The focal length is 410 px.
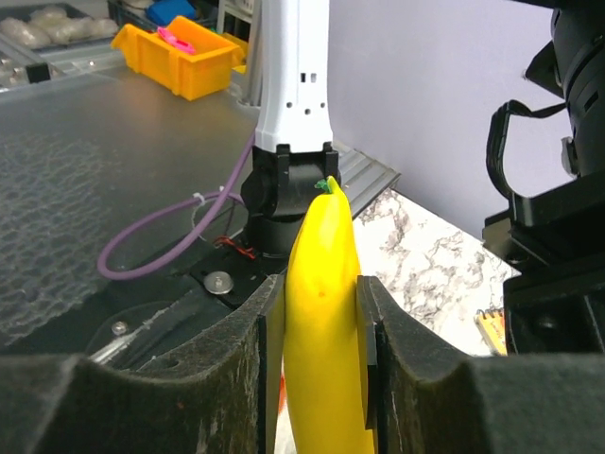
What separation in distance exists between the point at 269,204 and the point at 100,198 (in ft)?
0.741

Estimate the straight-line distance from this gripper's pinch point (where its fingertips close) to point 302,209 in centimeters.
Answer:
26.4

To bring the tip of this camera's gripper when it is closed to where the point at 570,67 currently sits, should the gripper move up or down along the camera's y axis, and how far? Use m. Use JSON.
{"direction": "up", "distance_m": 0.077}

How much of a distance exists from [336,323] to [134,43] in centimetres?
72.6

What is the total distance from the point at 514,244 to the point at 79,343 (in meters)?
0.374

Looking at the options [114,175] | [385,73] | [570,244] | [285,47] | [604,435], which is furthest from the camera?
[385,73]

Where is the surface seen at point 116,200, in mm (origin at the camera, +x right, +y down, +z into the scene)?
(-217, -31, 504)

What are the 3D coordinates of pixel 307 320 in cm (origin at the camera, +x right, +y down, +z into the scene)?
(0.2, 2.9, 12.9)

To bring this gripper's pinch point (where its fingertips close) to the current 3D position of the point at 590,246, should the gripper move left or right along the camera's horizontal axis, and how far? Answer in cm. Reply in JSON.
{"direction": "right", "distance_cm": 6.9}

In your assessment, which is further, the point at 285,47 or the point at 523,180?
the point at 523,180

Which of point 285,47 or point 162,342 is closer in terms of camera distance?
point 285,47

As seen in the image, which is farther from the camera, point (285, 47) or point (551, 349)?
point (285, 47)

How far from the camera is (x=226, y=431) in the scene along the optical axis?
0.064 meters

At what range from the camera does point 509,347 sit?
114mm

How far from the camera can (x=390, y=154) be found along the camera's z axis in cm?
68.1

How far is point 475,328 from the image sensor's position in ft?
1.549

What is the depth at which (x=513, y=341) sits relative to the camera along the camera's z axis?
4.35 inches

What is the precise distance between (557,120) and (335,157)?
1.077 feet

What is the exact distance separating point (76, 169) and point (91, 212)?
0.082m

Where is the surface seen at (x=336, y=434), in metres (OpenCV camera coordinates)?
(0.011, 0.066, 0.128)

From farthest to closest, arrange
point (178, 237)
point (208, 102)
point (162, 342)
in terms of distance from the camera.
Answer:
point (208, 102) > point (178, 237) > point (162, 342)

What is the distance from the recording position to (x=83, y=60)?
0.725 m

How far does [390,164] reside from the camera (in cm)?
69.0

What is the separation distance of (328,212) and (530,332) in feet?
0.237

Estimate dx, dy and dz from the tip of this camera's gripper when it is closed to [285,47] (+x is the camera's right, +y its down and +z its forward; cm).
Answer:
(-2.2, -17.1, 20.1)

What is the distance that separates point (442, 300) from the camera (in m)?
0.494

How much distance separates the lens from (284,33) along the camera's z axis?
34.6 centimetres
